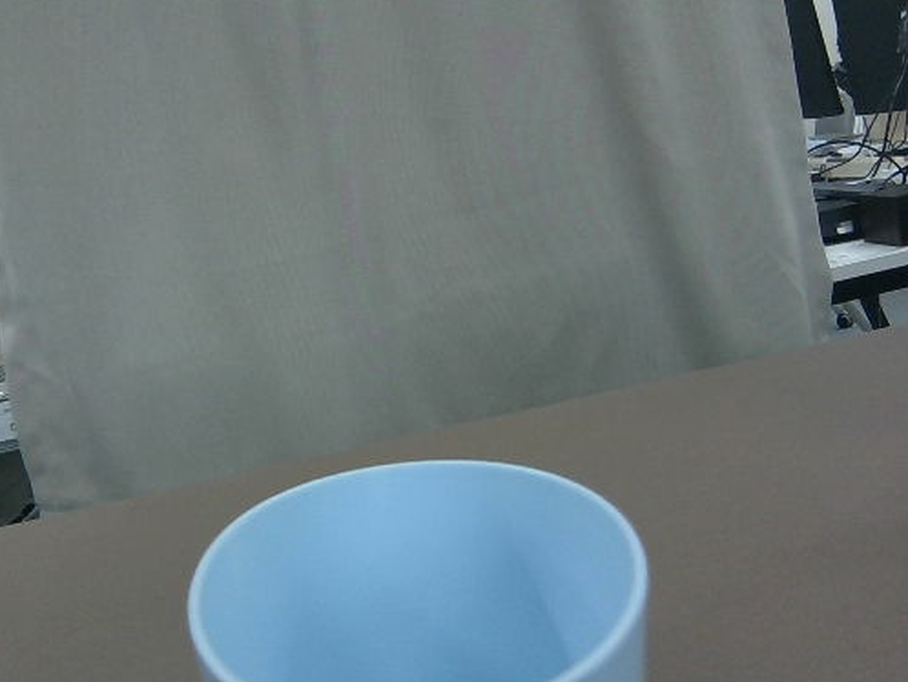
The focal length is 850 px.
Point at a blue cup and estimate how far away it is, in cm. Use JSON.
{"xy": [433, 600], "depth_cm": 18.5}
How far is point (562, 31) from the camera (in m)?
1.020
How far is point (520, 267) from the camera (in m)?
1.073
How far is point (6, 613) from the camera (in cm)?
39.7
